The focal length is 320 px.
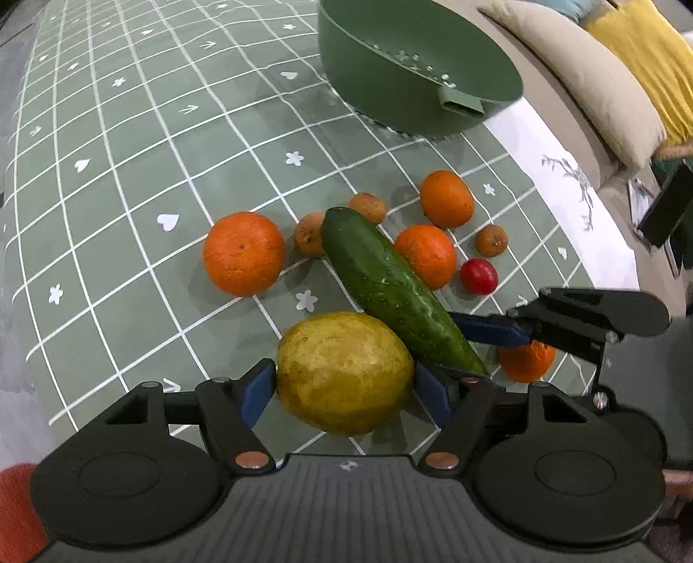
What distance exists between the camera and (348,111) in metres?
0.248

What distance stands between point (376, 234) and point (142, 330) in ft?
0.483

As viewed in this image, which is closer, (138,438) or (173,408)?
(138,438)

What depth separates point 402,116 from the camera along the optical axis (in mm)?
216

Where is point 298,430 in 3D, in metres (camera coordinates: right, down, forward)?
(-0.029, 0.082, 0.173)

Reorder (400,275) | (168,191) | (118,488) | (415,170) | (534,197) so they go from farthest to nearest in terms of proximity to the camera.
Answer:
(534,197)
(415,170)
(168,191)
(400,275)
(118,488)

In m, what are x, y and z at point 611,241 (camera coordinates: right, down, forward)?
(0.348, -0.064, 0.320)

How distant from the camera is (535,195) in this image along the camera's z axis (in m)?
0.288

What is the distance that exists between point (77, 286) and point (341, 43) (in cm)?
24.1

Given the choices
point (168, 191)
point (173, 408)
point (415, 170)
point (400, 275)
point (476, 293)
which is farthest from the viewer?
point (415, 170)

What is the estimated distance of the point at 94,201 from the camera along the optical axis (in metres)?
0.173

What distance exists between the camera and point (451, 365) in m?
0.167

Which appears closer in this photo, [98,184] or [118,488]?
[118,488]

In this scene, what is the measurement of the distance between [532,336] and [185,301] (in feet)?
0.665

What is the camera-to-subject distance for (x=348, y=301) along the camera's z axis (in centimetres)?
20.2

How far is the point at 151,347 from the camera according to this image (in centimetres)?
16.3

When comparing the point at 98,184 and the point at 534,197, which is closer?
the point at 98,184

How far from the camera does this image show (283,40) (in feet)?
0.857

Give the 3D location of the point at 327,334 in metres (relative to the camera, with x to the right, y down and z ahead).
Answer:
(-0.009, 0.019, 0.135)

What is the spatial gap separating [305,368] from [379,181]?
0.526 ft

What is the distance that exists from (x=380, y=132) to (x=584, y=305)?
20.4cm

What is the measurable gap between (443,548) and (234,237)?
15.6 cm

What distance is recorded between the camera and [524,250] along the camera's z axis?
0.259m
